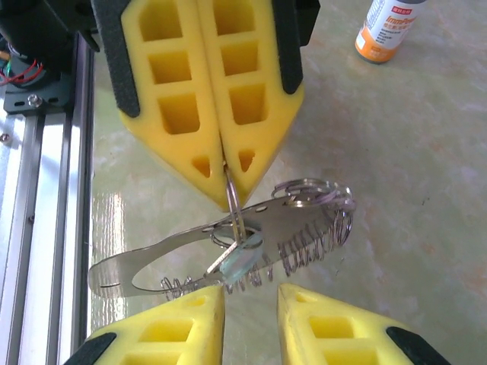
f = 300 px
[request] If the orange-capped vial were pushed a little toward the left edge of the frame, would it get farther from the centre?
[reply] no
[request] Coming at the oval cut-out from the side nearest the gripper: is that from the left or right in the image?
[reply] right
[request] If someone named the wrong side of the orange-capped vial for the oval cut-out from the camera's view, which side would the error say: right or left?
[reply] right
